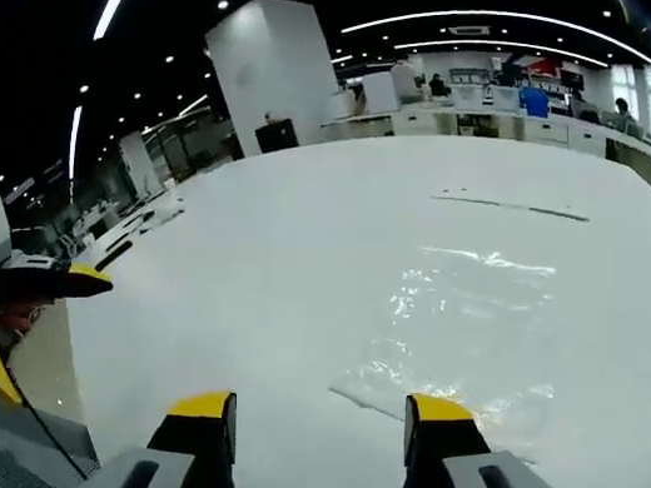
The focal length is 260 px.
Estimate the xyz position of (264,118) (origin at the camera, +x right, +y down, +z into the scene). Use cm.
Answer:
(-63.3, -136.0, 255.5)

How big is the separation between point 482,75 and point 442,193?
7.121 metres

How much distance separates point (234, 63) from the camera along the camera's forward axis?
2312 mm

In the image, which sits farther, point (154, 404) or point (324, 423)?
point (154, 404)

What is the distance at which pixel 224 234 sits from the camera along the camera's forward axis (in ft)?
1.675

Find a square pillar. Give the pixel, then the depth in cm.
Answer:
(273, 79), 224.9 cm

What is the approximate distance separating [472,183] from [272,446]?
52.4cm

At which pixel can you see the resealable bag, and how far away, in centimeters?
[467, 324], 20.0 centimeters

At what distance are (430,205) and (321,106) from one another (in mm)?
2655

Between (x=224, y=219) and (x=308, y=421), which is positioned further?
(x=224, y=219)

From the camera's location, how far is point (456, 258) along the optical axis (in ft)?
0.917

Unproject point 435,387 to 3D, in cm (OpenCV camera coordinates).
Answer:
(8.1, 10.3, 16.1)

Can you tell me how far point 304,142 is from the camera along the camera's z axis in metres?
2.561

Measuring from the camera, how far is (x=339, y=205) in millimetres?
485

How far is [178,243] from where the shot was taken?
1.803ft

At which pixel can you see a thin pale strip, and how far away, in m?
(510,205), 0.353 m

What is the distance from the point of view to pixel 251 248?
42.4 centimetres

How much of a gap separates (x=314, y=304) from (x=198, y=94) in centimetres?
611.7

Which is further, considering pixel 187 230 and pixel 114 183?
pixel 114 183

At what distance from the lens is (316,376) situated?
0.641 feet
